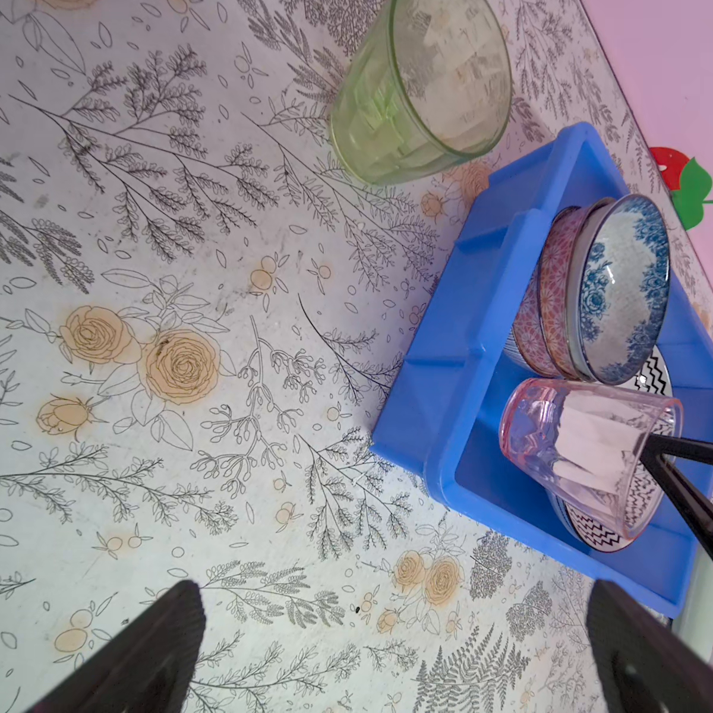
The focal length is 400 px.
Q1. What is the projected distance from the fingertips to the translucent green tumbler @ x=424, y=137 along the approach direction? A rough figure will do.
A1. 0.17 metres

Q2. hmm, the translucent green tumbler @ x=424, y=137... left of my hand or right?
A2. Right

